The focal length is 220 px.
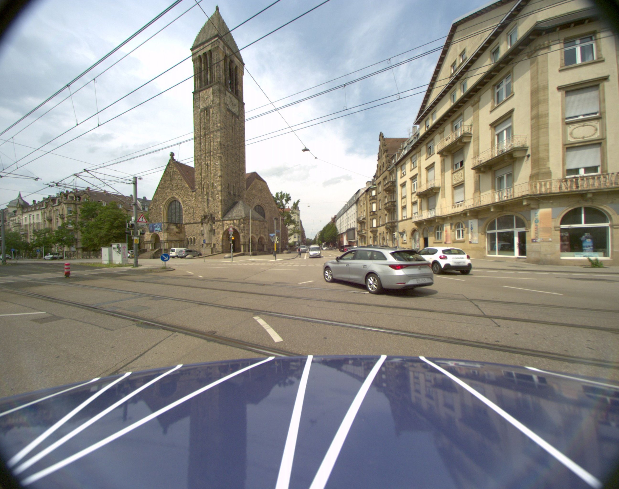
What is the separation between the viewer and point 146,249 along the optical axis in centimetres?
4405

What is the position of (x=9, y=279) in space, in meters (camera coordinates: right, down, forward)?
(-17.96, 1.94, 12.96)

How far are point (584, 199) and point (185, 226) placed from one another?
5275cm

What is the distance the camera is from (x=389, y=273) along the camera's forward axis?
5982 millimetres

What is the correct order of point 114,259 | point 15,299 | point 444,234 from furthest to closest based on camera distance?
point 444,234 → point 114,259 → point 15,299

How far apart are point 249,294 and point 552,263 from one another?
19256 mm

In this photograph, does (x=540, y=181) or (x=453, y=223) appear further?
(x=453, y=223)

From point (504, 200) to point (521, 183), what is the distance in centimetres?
152

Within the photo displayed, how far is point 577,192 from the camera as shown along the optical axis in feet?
44.0

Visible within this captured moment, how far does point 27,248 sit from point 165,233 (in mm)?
64423

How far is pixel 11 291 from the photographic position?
9.14m

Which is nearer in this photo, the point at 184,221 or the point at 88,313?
the point at 88,313

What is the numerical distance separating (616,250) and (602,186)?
3961 mm

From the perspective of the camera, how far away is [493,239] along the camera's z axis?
1997cm

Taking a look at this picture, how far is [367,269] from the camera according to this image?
6756 mm

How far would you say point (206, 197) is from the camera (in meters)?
42.1

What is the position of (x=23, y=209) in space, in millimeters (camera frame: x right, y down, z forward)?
(-104598, -13789, 79054)

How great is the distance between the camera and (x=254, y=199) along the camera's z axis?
5184 cm

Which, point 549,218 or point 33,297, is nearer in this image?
point 33,297

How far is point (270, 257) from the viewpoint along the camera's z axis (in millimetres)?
33817

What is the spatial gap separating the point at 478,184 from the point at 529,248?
24.1 ft

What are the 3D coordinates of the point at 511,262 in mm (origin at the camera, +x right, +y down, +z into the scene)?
(15268, 1150, 16502)

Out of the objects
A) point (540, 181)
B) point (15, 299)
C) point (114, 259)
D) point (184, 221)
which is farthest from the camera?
point (184, 221)
